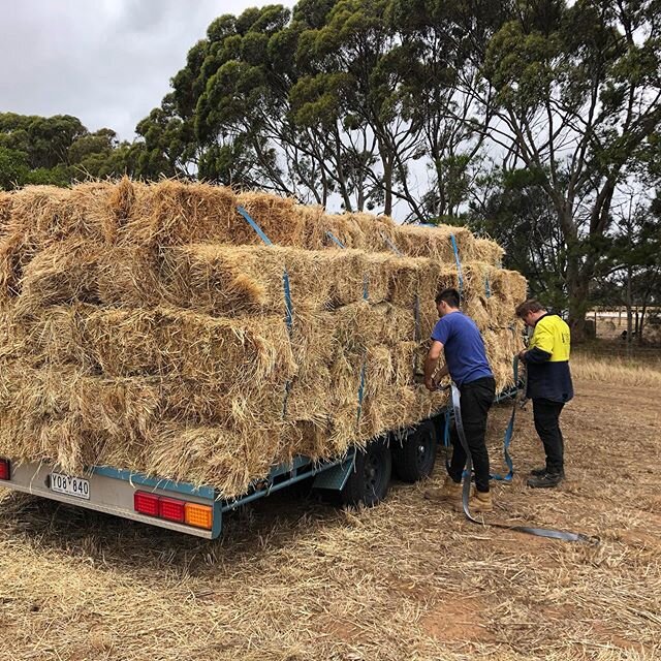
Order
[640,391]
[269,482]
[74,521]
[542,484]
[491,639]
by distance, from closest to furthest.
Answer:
[491,639] < [269,482] < [74,521] < [542,484] < [640,391]

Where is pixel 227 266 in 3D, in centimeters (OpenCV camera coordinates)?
(-64, -39, 390)

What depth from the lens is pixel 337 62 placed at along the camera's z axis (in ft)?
77.0

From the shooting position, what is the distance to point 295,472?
15.2 ft

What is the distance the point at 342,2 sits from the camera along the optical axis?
2306 cm

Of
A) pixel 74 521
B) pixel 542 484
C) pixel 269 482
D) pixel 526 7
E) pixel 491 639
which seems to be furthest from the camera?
pixel 526 7

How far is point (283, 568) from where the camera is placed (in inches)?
172

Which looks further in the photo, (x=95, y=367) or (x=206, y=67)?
(x=206, y=67)

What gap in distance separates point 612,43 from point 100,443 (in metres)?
20.4

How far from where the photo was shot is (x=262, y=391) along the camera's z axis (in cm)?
396

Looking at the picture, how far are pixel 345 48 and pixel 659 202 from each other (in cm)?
1248

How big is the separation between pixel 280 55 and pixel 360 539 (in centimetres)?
2331

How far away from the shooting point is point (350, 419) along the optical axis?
4.97 metres

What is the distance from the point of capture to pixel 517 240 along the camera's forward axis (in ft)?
85.5

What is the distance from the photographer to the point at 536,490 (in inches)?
257

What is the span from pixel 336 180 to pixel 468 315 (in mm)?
21881

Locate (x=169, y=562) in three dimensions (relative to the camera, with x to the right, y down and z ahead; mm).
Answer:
(-1135, 1639, 4457)

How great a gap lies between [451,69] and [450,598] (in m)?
21.7

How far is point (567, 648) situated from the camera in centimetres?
350

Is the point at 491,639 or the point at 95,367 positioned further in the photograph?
the point at 95,367

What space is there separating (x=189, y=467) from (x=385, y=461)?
2.59 metres

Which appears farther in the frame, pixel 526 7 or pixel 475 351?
pixel 526 7

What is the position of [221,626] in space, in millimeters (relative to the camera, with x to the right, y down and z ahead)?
(-627, 1702, 3627)
